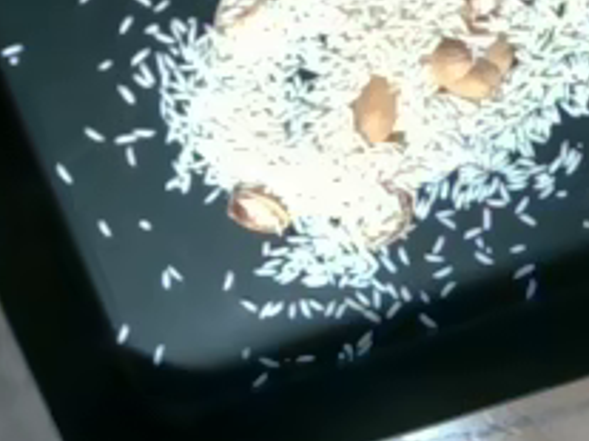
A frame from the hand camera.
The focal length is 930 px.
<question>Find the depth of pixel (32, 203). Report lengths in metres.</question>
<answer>0.290</answer>
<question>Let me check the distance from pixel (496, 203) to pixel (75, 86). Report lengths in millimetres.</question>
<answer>134</answer>
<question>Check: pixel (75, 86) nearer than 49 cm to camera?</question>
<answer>yep</answer>
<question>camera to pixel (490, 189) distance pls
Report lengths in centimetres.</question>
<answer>28.1</answer>
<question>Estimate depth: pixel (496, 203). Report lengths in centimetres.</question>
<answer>28.2</answer>
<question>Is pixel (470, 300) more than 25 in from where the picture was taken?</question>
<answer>nope</answer>
